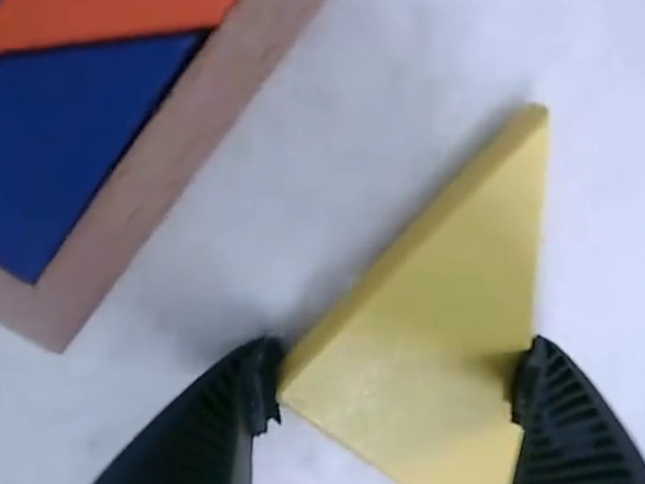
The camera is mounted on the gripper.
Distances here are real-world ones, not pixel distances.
The vector from pixel (56, 416) to pixel (467, 201) has a length of 3.7 in.
Pixel (51, 286) and the yellow triangle at (447, 307) sit about 2.8 in from each other.
Between pixel (295, 479) and pixel (467, 201), the one that comes first in depth is pixel (467, 201).
Measured from the camera, the closer of pixel (56, 416) and pixel (19, 152) is pixel (19, 152).
As far as I can tell, the yellow triangle at (447, 307) is 4.6 in from the camera.
Taking depth into account, pixel (19, 152) and pixel (634, 391) are 5.1 in apart.
